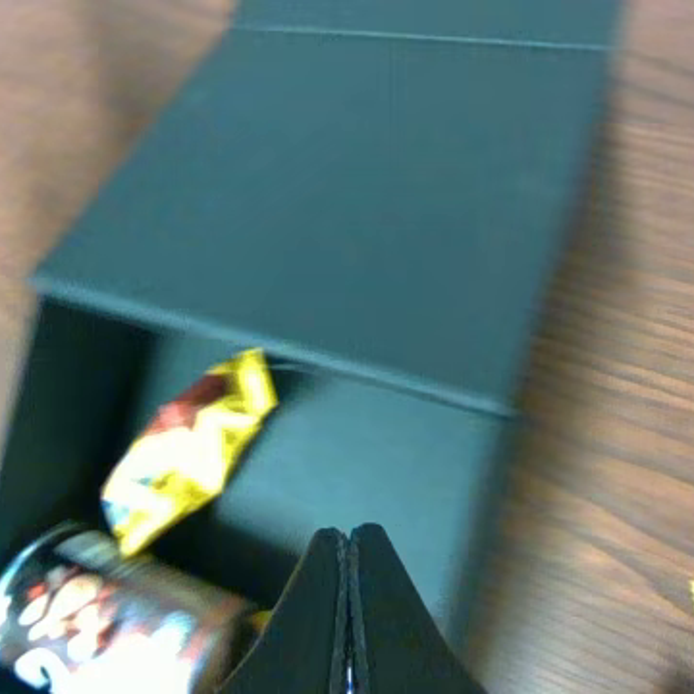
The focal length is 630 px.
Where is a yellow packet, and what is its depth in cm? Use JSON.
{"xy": [172, 473], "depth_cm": 28.5}
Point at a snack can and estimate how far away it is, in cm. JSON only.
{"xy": [103, 625], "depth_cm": 24.5}
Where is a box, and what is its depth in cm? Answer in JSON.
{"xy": [326, 220], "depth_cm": 23.9}
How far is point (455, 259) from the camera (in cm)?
21.9
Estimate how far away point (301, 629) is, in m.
0.066
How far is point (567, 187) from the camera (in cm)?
22.6
